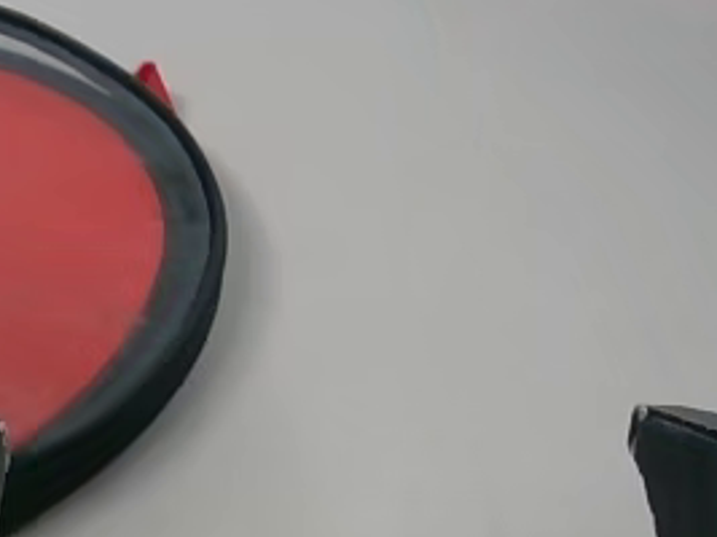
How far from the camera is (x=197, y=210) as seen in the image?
0.888ft

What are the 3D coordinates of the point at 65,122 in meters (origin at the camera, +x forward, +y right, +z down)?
(0.288, -0.081, -0.041)

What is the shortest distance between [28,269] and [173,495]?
67mm

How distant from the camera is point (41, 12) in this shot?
0.33 metres

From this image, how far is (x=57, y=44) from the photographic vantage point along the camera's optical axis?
0.31m

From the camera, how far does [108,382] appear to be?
0.22 metres

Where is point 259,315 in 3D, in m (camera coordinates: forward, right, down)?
(0.267, -0.025, 0.012)

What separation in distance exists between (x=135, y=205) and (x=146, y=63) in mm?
64

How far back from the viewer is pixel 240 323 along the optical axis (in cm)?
26.4

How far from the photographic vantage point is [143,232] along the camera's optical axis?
0.27m

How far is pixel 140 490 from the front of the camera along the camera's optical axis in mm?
222

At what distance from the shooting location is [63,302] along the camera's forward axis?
0.797 feet

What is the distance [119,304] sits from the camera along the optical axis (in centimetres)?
24.6

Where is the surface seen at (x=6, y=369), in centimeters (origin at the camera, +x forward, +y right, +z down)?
(22.6, -7.7, 2.2)
